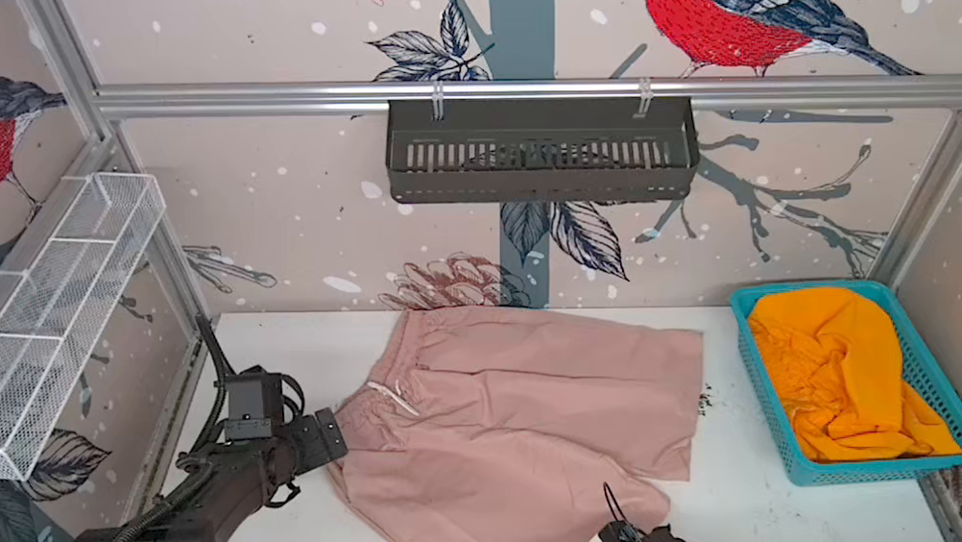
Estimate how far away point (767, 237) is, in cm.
115.4
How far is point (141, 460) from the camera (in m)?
1.103
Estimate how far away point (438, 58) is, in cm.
93.7
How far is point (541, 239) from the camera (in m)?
1.166
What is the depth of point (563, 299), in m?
1.251
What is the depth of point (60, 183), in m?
0.891
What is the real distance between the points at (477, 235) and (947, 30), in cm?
69.2
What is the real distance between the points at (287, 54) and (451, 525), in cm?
66.5
